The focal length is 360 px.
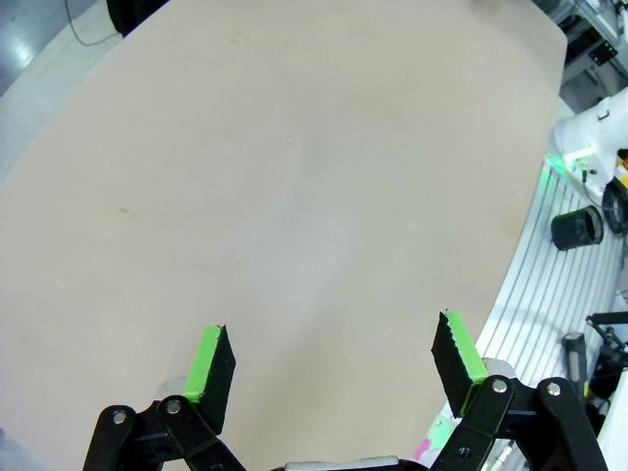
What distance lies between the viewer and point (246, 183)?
384 millimetres

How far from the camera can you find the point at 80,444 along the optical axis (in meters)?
0.292

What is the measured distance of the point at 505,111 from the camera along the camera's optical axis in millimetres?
493

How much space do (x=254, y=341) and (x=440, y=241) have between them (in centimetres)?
25.0

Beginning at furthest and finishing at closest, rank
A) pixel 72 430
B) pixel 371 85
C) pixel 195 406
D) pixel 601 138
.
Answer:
1. pixel 601 138
2. pixel 371 85
3. pixel 72 430
4. pixel 195 406

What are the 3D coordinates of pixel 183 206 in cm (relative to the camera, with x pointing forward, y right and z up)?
(36.6, -14.0, 3.7)

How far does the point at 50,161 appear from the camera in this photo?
33.8 centimetres

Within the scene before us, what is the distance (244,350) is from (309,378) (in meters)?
0.075

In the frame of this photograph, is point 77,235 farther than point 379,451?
No

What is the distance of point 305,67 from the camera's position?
16.79 inches

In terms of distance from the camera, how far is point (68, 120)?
0.350m

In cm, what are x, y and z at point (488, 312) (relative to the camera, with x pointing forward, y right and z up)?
(42.4, 22.9, -9.4)

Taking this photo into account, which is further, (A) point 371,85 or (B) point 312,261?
(A) point 371,85

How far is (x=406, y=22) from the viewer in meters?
0.482

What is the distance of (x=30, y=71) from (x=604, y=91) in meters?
3.089

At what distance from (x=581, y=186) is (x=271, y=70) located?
76.3 cm

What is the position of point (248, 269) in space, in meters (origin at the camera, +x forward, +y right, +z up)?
(0.369, -0.068, -0.030)

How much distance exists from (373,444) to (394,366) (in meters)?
0.097

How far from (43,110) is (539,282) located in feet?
5.958

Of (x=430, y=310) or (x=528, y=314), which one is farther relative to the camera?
(x=528, y=314)

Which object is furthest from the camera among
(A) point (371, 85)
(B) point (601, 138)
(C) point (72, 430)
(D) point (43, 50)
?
(D) point (43, 50)

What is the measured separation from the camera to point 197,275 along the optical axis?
0.357 metres

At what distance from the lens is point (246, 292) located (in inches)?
14.35
